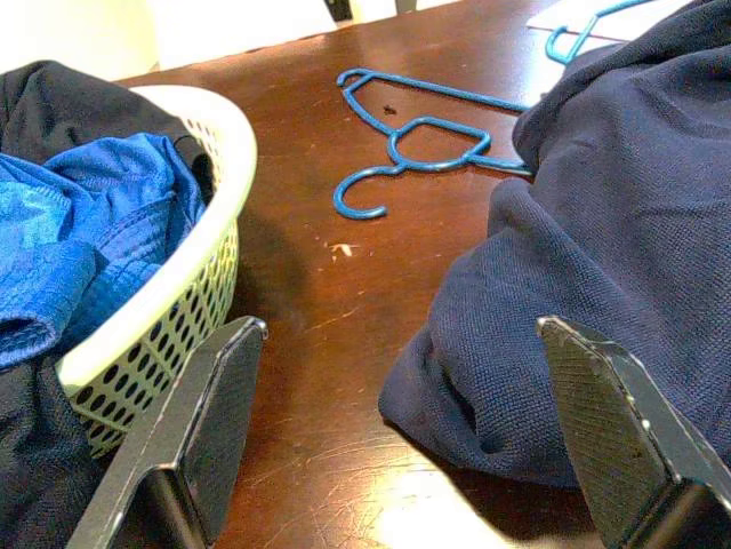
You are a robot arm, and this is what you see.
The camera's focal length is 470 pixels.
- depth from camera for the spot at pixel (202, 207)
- 29.2cm
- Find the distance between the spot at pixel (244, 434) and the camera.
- 9.3cm
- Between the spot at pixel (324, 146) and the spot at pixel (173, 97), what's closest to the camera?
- the spot at pixel (173, 97)
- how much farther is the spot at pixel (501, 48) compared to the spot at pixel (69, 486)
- 31.3cm
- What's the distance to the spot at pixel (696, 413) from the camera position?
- 13.9cm
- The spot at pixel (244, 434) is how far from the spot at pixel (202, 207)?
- 22.6cm
